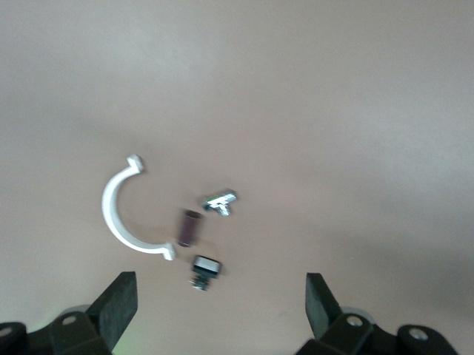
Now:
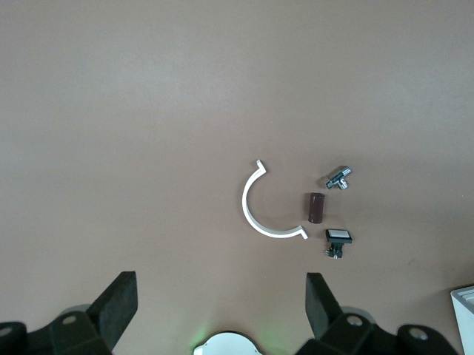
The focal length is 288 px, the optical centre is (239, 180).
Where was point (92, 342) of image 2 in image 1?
on the gripper
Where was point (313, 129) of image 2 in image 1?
[206, 138]
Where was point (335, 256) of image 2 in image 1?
[199, 287]
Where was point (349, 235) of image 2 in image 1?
[217, 268]
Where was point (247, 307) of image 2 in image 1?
hidden
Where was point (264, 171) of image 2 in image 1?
[140, 169]
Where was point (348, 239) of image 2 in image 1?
[212, 273]
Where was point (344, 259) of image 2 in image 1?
[209, 292]
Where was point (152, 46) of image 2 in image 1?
out of view
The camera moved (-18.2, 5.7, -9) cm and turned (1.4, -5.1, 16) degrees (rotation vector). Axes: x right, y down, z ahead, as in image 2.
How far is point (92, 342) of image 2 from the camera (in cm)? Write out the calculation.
In image 1: it moves with the camera, so can't triangulate
Estimated depth ≈ 8.8 cm
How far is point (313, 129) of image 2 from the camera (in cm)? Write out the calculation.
In image 1: (206, 138)
Lens distortion: small
Without the rotation = (206, 138) rotated by (-1.4, 5.1, -16) degrees = (222, 152)
Shift in x = 222 − 313 = -91 px
Pixels from centre = 222 − 239 = -17 px
Depth = (focal length × move right − pixels from centre × move ahead) / shift = (288 × (-18.2) − (-17) × (-9)) / (-91) = (-5241.6 − 153) / (-91) = -5394.6 / (-91) = 59.3 cm
